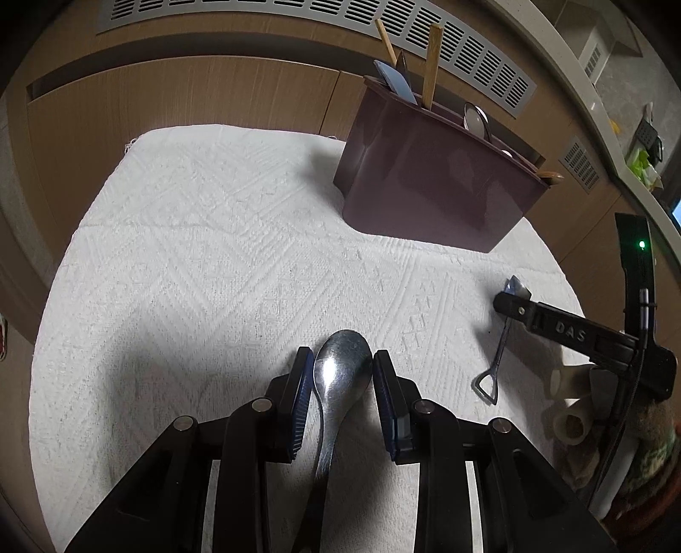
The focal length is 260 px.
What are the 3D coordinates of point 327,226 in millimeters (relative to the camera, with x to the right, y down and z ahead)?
(-10, -45, 189)

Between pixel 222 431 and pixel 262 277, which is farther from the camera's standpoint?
pixel 262 277

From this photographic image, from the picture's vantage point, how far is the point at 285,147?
9.56 inches

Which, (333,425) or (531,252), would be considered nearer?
(333,425)

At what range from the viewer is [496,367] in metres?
0.163

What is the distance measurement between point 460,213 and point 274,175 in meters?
0.160

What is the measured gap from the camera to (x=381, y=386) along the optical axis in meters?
0.094

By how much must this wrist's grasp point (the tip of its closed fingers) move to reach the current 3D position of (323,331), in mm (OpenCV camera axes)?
(-9, -11, 8)

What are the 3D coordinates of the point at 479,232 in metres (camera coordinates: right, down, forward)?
(0.129, -0.051, 0.217)

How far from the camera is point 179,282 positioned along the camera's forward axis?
0.124 metres

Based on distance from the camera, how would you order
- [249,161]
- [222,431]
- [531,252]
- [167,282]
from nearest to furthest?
[222,431]
[167,282]
[249,161]
[531,252]

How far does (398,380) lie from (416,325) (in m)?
0.070

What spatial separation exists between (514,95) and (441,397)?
1.383 ft

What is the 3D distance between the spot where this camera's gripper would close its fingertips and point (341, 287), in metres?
0.045

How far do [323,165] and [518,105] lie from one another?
33.6 cm

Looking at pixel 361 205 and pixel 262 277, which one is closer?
pixel 262 277

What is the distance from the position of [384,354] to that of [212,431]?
7.9 cm

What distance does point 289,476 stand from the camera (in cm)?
9.0

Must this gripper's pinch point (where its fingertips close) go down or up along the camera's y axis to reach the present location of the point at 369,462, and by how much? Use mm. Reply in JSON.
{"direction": "down", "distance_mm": 48}

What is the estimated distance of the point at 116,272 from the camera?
111mm

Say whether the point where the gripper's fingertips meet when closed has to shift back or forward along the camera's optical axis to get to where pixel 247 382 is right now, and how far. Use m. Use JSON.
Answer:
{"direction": "back", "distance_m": 0.021}

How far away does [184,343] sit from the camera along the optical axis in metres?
0.108

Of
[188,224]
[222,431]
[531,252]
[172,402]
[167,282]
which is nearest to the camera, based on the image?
[222,431]

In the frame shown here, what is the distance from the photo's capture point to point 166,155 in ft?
0.596

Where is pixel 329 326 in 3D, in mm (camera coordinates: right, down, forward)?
(-6, 21, 141)

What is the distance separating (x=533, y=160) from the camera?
371mm

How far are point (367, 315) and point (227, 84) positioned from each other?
0.905 ft
